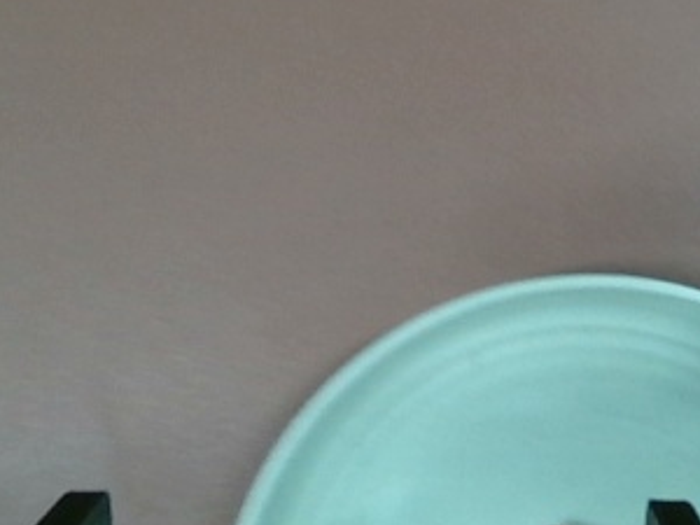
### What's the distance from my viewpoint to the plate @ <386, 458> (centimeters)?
Roughly 26.3 cm.

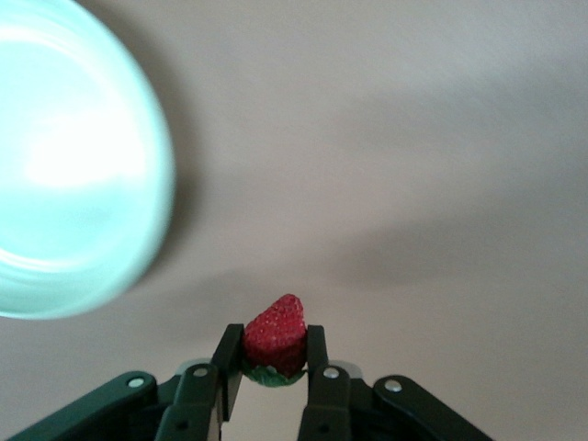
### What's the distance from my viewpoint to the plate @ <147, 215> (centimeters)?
Roughly 21.2 cm.

